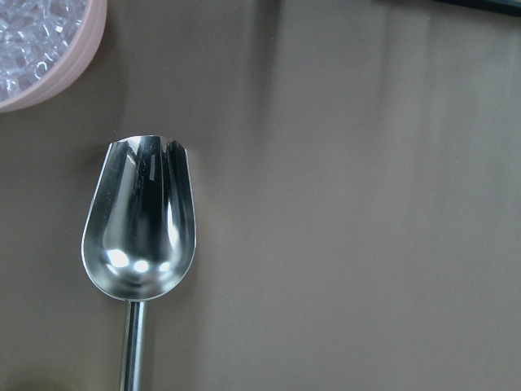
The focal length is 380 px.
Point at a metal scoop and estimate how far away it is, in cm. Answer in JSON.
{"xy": [142, 219], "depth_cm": 32.6}
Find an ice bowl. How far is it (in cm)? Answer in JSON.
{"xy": [49, 49], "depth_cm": 28.5}
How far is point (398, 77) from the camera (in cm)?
34.9
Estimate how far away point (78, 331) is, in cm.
35.7
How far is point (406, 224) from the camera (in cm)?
35.7
